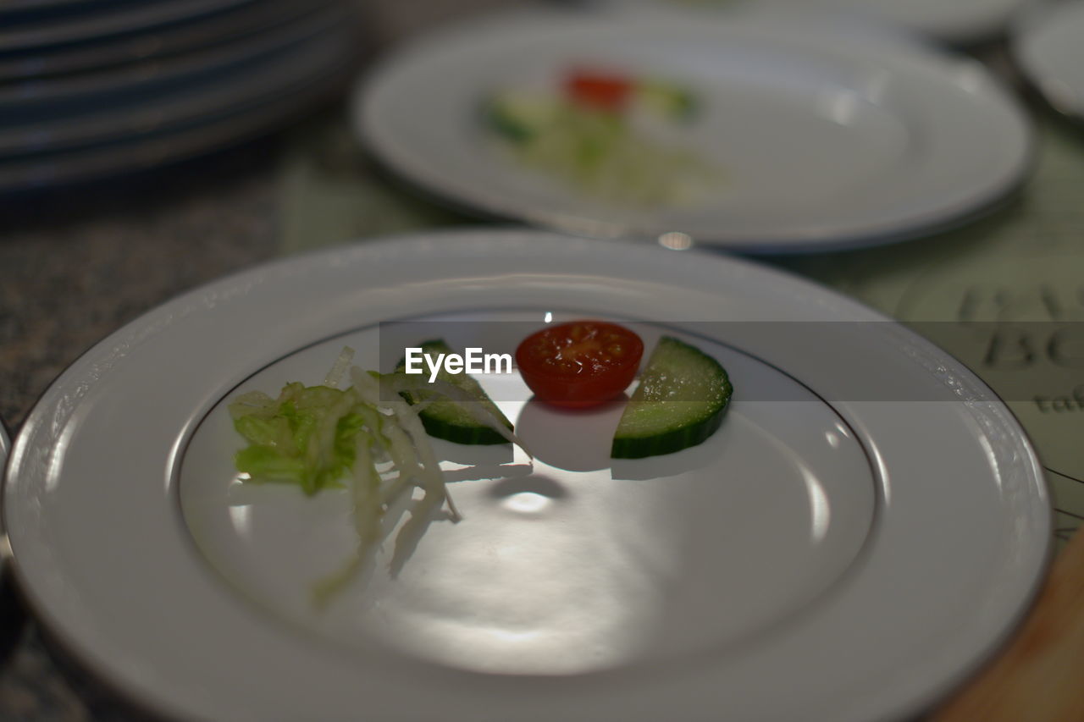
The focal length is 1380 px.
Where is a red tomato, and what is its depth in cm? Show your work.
Pixel: (579, 362)
Opposite edges: (519, 369), (643, 354)
Apparent size = √((643 − 519)² + (369 − 354)²) = 125 px
Actual size ≈ 2.9 cm
Distance = focal length × actual size / apparent size = 1380 × 2.9 / 125 = 32.0 cm
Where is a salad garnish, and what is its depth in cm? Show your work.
Pixel: (352, 452)
Opposite edges: (231, 411), (444, 482)
Apparent size = √((444 − 231)² + (482 − 411)²) = 225 px
Actual size ≈ 4.8 cm
Distance = focal length × actual size / apparent size = 1380 × 4.8 / 225 = 29.4 cm
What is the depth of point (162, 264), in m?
0.395
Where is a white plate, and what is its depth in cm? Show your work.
Pixel: (755, 127)
Opposite edges: (355, 105), (1026, 149)
Apparent size = √((1026 − 355)² + (149 − 105)²) = 672 px
Actual size ≈ 23.6 cm
Distance = focal length × actual size / apparent size = 1380 × 23.6 / 672 = 48.5 cm
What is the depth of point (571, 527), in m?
0.286
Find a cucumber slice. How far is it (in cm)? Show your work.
Pixel: (673, 402)
Opposite edges: (627, 458), (710, 357)
Apparent size = √((710 − 627)² + (458 − 357)²) = 131 px
Actual size ≈ 2.9 cm
Distance = focal length × actual size / apparent size = 1380 × 2.9 / 131 = 30.5 cm
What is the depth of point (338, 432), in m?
0.299
